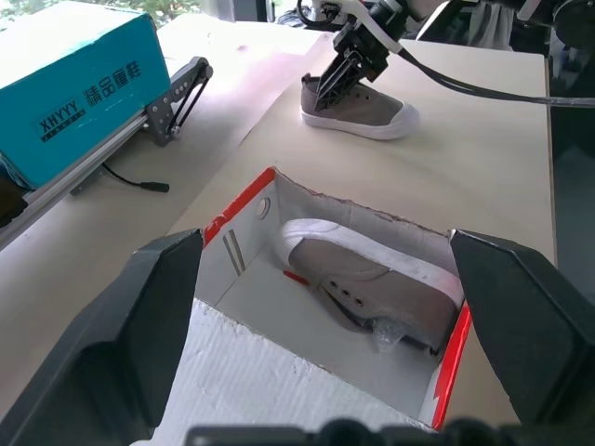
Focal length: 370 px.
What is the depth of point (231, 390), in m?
0.22
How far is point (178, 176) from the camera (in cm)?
46.7
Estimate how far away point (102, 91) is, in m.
0.40
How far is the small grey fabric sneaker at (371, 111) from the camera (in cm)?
49.7
